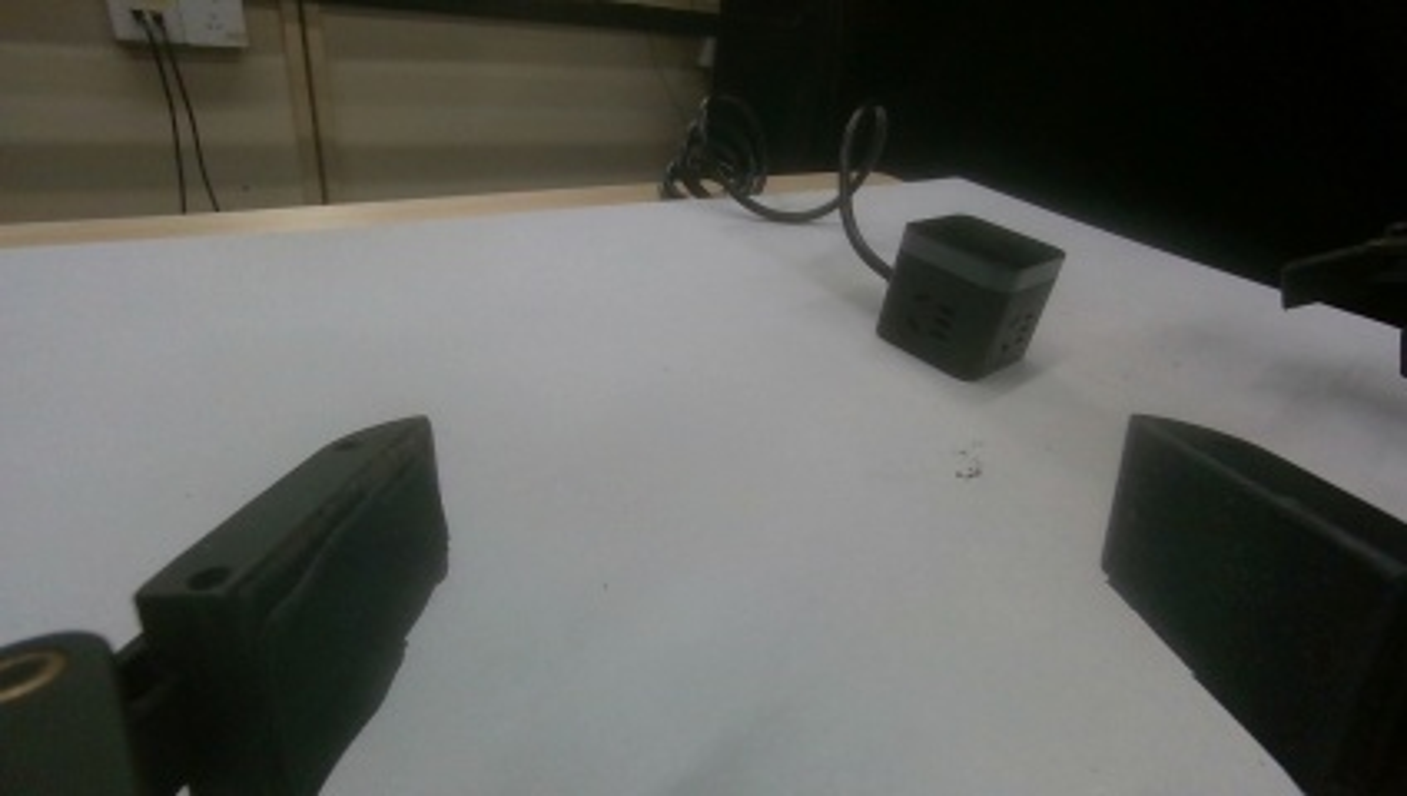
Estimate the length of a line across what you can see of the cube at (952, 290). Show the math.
True span ≈ 7.2 cm
Edges: (893, 267), (1034, 323)
Span in pixels = √((1034 - 893)² + (323 - 267)²) = 152 px
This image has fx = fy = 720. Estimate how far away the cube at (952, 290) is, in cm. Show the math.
Distance from the camera = focal length × true span / span in pixels = 720 × 7.2 / 152 = 34.1 cm
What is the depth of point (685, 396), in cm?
28.7
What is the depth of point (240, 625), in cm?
5.8
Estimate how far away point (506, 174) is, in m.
1.593
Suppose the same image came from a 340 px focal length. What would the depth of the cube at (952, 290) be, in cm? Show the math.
Distance from the camera = focal length × true span / span in pixels = 340 × 7.2 / 152 = 16.1 cm
